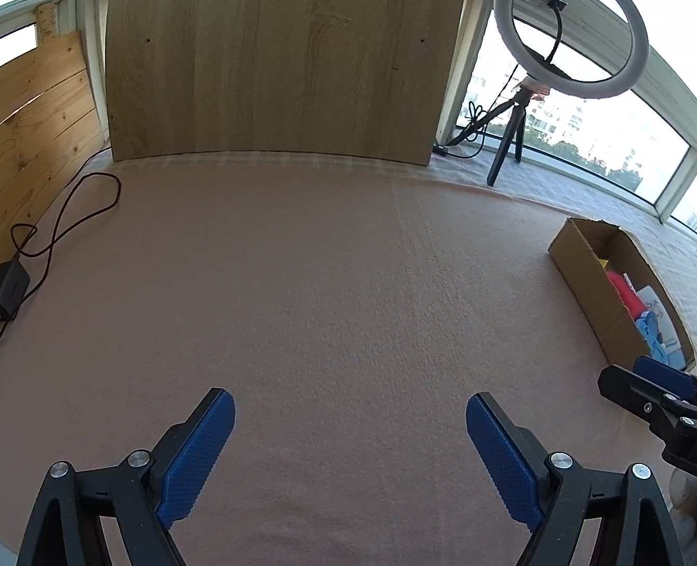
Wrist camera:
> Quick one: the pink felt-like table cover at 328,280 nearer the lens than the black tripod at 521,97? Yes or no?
Yes.
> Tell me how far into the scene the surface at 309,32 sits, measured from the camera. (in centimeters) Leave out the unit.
34.6
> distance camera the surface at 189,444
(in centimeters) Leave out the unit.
7.2
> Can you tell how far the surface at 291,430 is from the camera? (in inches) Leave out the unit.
8.4
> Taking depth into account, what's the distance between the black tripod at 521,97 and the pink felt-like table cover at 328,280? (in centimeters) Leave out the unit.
48.2
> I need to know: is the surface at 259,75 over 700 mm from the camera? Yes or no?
No.
